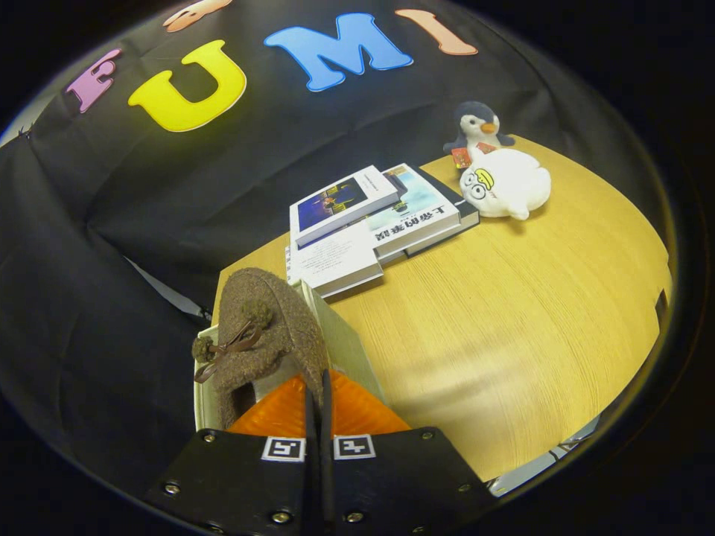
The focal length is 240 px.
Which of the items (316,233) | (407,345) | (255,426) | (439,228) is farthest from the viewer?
(316,233)

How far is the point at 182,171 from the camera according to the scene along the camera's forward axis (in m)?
0.526

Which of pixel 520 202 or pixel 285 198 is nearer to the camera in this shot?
pixel 520 202

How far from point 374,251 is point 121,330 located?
2.638ft

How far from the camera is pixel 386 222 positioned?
433 millimetres

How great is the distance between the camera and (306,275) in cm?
42.1

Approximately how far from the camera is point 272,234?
767mm

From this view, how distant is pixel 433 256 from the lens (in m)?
0.428

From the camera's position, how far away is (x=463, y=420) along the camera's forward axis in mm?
246

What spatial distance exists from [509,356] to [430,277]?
0.659ft

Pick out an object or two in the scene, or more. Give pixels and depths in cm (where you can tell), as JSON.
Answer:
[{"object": "white plush toy", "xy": [506, 184], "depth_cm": 35.7}, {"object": "penguin plush", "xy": [477, 125], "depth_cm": 38.0}, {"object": "white storage box", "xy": [348, 344]}, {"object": "brown fuzzy shoe", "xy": [271, 327]}, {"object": "wooden table", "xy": [506, 335], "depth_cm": 29.7}]

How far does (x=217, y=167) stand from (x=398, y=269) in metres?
0.590

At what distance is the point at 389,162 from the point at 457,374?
0.690 metres

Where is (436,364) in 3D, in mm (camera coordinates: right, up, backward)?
(119, -156, -315)

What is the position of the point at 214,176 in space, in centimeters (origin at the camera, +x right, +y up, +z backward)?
(-40.2, 31.7, -57.8)

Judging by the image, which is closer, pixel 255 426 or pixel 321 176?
pixel 255 426

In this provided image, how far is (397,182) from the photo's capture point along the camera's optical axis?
51.2 centimetres

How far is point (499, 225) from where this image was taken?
0.411 metres
